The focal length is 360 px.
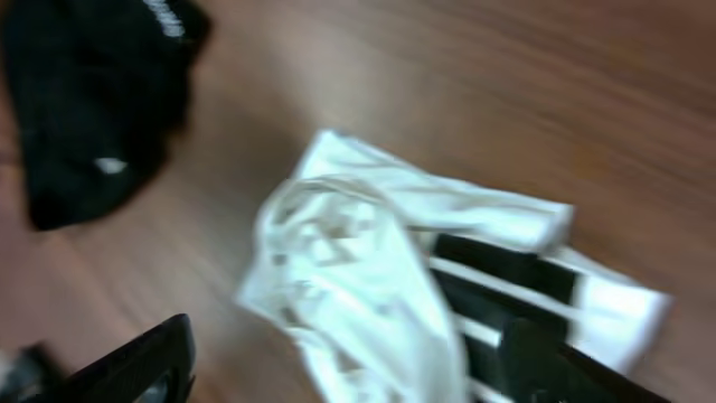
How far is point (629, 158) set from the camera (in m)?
0.233

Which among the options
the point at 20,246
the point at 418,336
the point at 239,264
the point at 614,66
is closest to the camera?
the point at 418,336

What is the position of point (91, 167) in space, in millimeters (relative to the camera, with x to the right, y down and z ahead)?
(-273, -34, 373)

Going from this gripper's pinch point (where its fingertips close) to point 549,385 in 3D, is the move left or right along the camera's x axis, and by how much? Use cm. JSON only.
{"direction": "right", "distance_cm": 4.1}

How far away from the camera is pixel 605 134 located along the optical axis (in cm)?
23.9

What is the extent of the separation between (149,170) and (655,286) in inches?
16.94

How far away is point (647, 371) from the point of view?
223 millimetres

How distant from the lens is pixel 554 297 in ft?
0.651

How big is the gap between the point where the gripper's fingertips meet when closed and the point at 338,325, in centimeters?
16.2

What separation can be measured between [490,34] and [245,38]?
0.712ft

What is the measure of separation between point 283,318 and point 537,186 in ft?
0.704

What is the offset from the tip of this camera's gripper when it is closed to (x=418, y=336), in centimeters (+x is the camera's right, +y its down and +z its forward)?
(3.9, 4.7, 12.3)

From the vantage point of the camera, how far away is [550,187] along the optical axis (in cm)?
24.7

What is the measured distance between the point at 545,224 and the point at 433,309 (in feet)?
0.282

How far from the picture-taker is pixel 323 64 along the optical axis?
310 mm

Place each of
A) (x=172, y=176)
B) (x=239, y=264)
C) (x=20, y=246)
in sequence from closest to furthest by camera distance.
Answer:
(x=239, y=264)
(x=172, y=176)
(x=20, y=246)

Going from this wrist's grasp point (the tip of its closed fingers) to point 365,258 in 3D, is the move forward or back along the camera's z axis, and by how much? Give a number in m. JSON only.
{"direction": "forward", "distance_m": 0.143}

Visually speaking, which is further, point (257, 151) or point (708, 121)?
point (257, 151)

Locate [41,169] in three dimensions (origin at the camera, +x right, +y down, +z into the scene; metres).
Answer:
(-0.340, -0.033, 0.391)

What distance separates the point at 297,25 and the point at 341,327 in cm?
25.7

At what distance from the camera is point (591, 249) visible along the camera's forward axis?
0.778 feet

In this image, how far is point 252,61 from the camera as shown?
0.335 meters

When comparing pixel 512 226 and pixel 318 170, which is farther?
pixel 318 170

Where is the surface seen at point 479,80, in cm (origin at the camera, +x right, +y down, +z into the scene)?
(9.2, -8.9, 26.7)

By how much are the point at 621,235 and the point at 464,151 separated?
4.49 inches

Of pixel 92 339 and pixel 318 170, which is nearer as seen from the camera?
pixel 318 170

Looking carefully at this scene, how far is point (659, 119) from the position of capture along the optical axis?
22.9 centimetres
